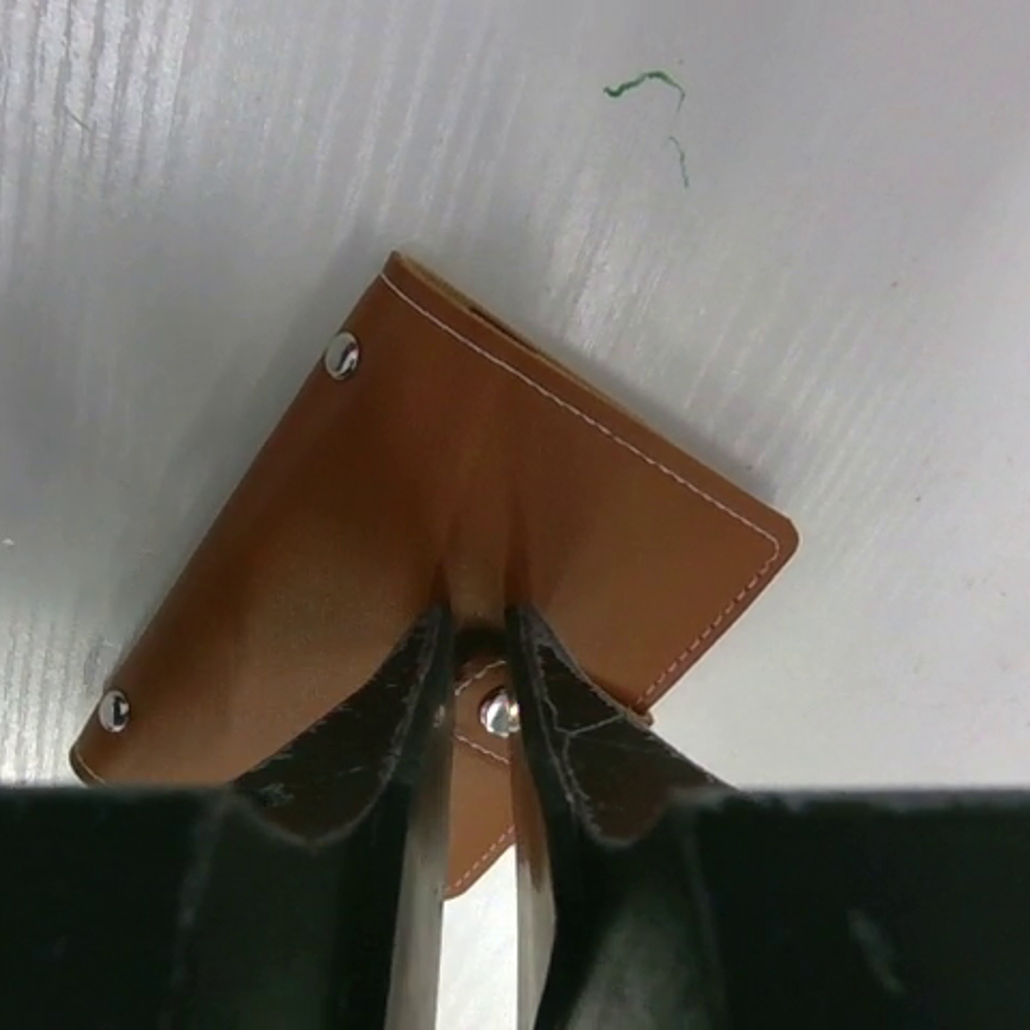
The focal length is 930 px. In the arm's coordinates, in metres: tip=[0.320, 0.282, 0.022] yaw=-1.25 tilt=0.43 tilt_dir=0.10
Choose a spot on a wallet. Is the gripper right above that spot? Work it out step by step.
Wallet: pixel (455, 481)
Going straight down, the gripper lands at: (476, 622)
Offset right in the image ≈ -0.004 m
Offset up in the image ≈ 0.027 m
Image right, in the arm's axes = (cos(yaw), sin(yaw)) = (cos(-1.25), sin(-1.25)) = (0.315, -0.949)
Image up, in the arm's axes = (-sin(yaw), cos(yaw)) = (0.949, 0.315)
Move = offset right · image right + offset up · image up = -0.004 · (0.315, -0.949) + 0.027 · (0.949, 0.315) = (0.024, 0.012) m
Target = tip + move = (0.320, 0.282) + (0.024, 0.012) = (0.344, 0.294) m
Distance to move = √(0.024² + 0.012²) = 0.027 m
Lined up (within 0.02 m)? 0.027 ≥ 0.02, so no
